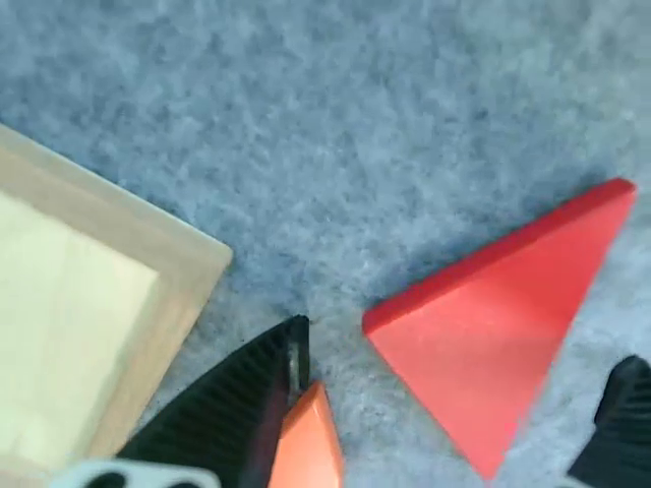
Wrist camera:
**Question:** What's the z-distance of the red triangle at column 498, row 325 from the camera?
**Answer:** 10.6 cm

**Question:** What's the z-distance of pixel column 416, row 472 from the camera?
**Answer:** 14.6 cm

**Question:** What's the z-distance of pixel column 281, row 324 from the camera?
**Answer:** 11.1 cm

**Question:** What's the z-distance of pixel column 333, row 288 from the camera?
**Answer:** 11.8 cm

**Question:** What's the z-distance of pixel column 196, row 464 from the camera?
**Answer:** 7.7 cm

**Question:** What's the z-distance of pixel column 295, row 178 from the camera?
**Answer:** 10.5 cm

